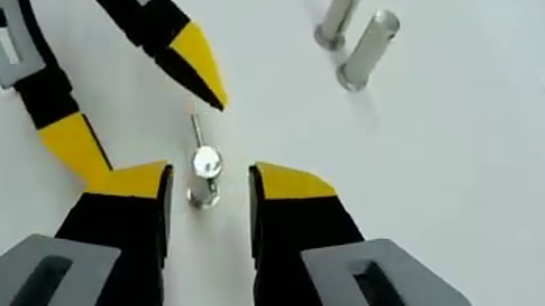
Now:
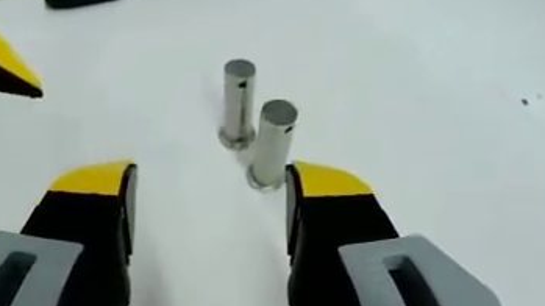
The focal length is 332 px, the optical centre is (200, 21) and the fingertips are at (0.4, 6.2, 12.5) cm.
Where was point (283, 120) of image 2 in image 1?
[391, 27]
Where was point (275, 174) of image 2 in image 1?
[362, 75]
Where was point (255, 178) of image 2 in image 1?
[345, 77]
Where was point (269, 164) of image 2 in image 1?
[361, 64]
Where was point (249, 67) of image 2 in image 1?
out of view
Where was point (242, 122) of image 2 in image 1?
[339, 27]
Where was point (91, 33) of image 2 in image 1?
out of view
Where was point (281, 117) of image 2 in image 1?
[390, 24]
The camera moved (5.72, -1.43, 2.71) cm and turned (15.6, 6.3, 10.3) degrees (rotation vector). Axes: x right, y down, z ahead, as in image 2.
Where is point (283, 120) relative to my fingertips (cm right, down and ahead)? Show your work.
Match in image 1: (391, 27)
Lens distortion: too large to triangulate
Depth ~ 15.8 cm
Right of the camera ~ 4.2 cm
Down from the camera ~ 5.0 cm
Offset = (right, down, depth) - fingertips = (4.2, 5.0, 15.8) - (0.4, 6.2, 12.5) = (3.8, -1.2, 3.3) cm
Would the fingertips close on that exact spot? no
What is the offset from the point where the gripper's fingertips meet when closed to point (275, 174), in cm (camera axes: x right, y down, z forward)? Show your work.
Match in image 1: (362, 75)
Lens distortion: too large to triangulate
Depth ~ 17.9 cm
Right of the camera ~ 4.4 cm
Down from the camera ~ 9.1 cm
Offset = (right, down, depth) - fingertips = (4.4, 9.1, 17.9) - (0.4, 6.2, 12.5) = (4.0, 2.9, 5.4) cm
Would the fingertips close on that exact spot? no
